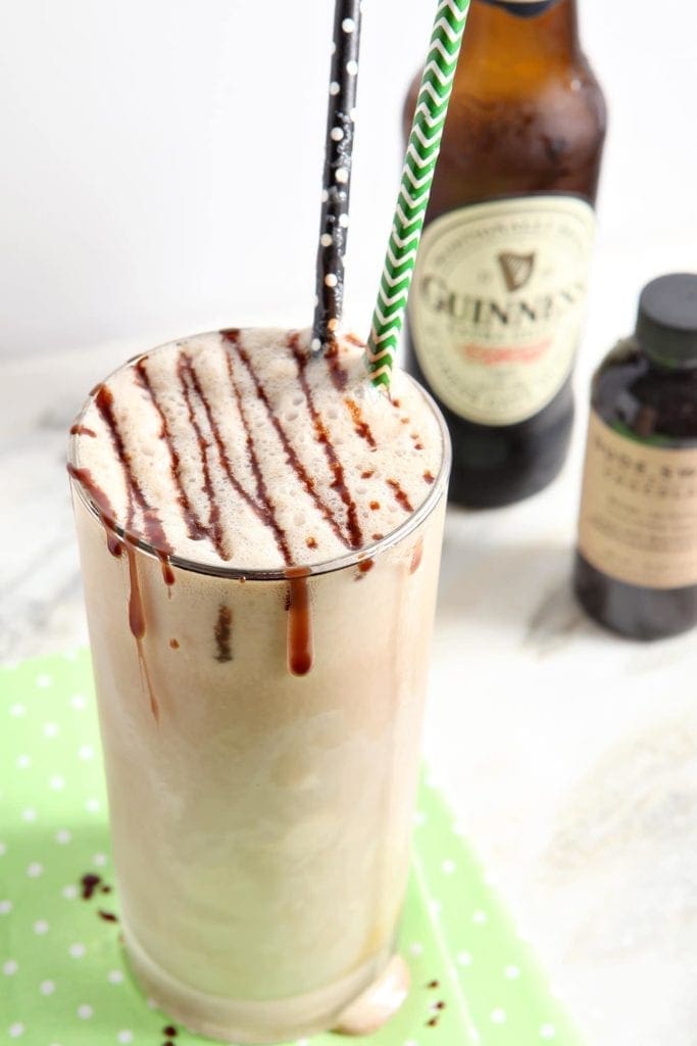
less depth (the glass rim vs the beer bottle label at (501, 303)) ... glass rim
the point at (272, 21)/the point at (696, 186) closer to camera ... point at (272, 21)
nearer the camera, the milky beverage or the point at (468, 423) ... milky beverage
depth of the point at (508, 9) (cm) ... 60.6
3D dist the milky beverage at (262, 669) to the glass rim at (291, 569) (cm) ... 2.9
